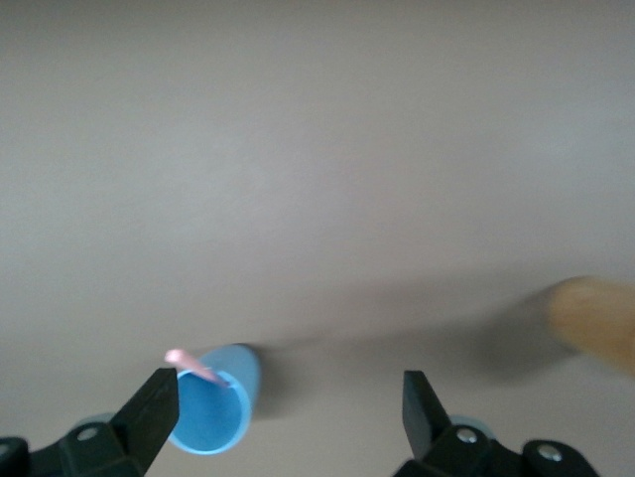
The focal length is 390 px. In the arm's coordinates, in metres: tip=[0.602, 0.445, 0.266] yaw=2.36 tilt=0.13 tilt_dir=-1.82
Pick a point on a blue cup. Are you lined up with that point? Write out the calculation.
Blue cup: at (213, 408)
Spot straight below the gripper: (323, 292)
Gap right in the picture ~ -0.108 m
Gap up in the picture ~ -0.108 m
Picture right, in the arm's axes = (cos(yaw), sin(yaw)) = (cos(2.36), sin(2.36)) = (-0.710, 0.704)
Picture up, in the arm's axes = (-sin(yaw), cos(yaw)) = (-0.704, -0.710)
Move = gap right * picture right + gap up * picture up = -0.108 * (-0.710, 0.704) + (-0.108) * (-0.704, -0.710) = (0.153, 0.001) m
Goal = tip + move = (0.602, 0.445) + (0.153, 0.001) = (0.755, 0.446) m
Length of the move = sqrt(0.153**2 + 0.001**2) = 0.153 m
Lined up (within 0.02 m)? 0.153 >= 0.02, so no
